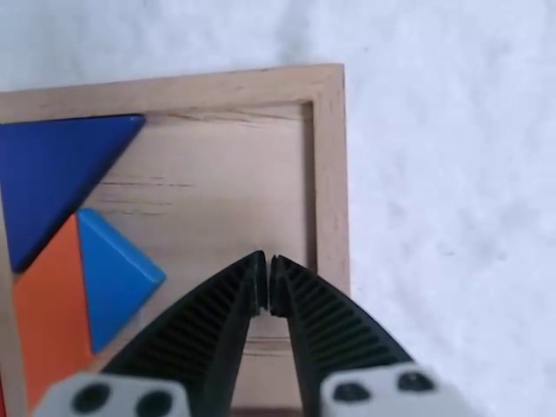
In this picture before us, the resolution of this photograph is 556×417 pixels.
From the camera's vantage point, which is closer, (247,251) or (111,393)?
(111,393)

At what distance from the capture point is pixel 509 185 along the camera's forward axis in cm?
12.4

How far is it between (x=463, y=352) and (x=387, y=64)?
9.8cm

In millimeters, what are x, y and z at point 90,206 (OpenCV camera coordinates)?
(-67, -1, 137)

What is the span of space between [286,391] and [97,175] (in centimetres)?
10.0

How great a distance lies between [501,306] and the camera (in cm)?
13.1

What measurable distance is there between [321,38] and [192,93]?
4.5cm

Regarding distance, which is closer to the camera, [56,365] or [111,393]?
[111,393]

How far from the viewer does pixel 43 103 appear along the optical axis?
132 mm

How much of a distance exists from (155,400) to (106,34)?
0.116m

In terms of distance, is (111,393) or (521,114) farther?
(521,114)

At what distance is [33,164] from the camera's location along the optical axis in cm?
13.3

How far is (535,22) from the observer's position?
0.121 meters

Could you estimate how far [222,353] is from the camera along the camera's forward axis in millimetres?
89

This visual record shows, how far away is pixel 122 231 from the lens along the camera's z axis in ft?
0.449

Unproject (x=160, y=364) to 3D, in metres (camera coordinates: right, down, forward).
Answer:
(-0.026, 0.033, 0.083)

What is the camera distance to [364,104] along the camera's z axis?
12.7 centimetres

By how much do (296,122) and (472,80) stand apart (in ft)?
0.182

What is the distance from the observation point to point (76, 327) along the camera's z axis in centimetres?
13.7

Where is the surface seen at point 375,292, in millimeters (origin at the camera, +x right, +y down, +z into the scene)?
(31, 29, 134)
